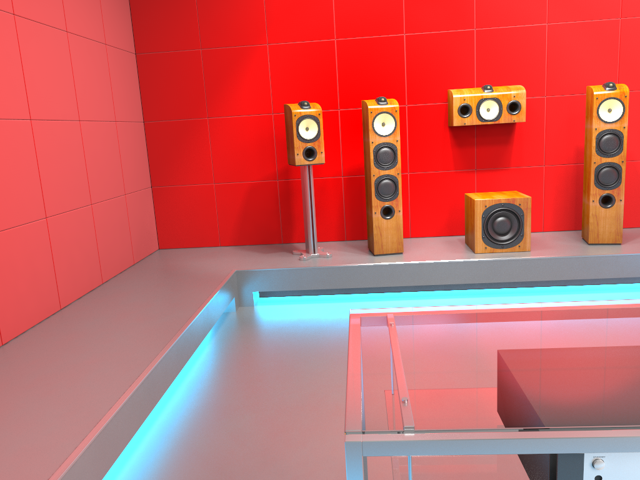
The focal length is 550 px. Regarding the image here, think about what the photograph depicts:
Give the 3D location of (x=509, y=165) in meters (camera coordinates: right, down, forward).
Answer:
(1.41, -0.55, 4.13)

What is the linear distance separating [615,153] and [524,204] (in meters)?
0.66

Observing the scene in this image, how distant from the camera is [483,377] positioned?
94 cm

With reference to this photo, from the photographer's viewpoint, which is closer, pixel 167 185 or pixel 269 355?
pixel 269 355

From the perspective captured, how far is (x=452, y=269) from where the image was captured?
3512 mm

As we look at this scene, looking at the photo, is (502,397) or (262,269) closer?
(502,397)

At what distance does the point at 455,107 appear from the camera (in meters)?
3.85

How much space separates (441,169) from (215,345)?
2.18m

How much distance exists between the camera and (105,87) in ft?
11.9

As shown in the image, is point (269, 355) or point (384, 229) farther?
point (384, 229)

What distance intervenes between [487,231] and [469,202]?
25 centimetres

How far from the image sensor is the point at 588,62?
13.0 ft

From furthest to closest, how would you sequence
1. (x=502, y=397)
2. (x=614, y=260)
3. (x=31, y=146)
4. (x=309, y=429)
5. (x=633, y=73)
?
(x=633, y=73) > (x=614, y=260) > (x=31, y=146) > (x=309, y=429) > (x=502, y=397)

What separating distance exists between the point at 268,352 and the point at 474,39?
2.67 meters

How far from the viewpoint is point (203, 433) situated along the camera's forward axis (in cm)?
213

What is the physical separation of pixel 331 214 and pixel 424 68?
1.27m

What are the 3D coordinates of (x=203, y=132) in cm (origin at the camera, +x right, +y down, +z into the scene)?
(-89, -82, 423)

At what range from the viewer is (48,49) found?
2.97 m

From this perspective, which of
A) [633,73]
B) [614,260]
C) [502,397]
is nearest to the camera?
[502,397]

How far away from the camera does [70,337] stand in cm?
254

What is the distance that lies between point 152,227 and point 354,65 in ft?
6.47

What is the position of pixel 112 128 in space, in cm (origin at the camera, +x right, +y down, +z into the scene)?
(-139, -75, 371)

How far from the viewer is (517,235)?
3614 mm
